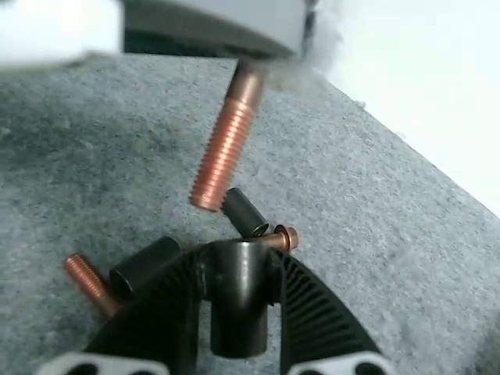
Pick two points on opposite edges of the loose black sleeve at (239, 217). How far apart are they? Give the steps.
True span ≈ 1.8 cm
Edge pixels: (232, 223), (253, 206)
Span in the image = √((253 - 232)² + (223 - 206)²) = 27 px
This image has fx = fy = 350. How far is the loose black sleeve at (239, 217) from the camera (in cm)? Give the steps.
Depth = focal length · true span / span in the image = 350 · 1.8 / 27 = 23.3 cm
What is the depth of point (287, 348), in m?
0.08
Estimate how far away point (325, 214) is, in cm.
27.7
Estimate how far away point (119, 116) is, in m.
0.26
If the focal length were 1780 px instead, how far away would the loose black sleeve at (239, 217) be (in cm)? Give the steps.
Depth = focal length · true span / span in the image = 1780 · 1.8 / 27 = 118.7 cm
